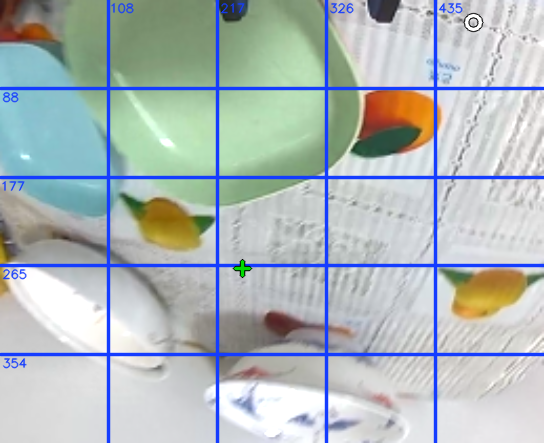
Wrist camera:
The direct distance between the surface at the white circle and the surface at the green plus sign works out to 24.3 cm.
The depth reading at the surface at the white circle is 15.3 cm.
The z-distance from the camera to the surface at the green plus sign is 32.8 cm.
